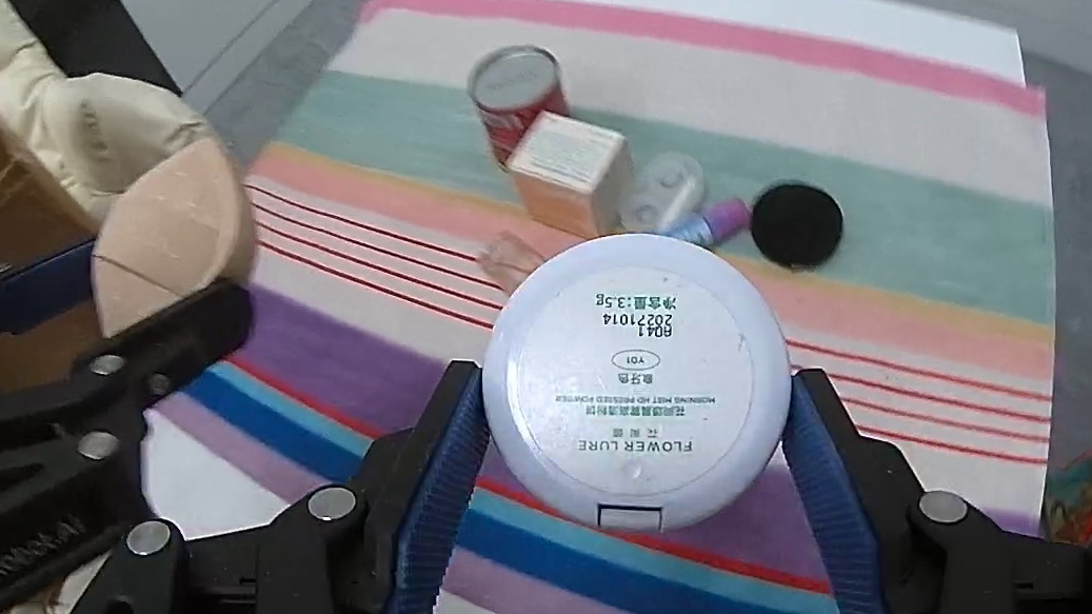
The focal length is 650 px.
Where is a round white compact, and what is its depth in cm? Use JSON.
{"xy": [635, 363], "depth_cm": 10.9}
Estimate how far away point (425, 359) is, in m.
0.341
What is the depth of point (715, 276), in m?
0.116
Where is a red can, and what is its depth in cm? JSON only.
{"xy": [512, 82], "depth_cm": 37.6}
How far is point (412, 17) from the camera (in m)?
0.529
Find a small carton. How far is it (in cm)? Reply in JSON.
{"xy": [571, 169], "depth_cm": 34.2}
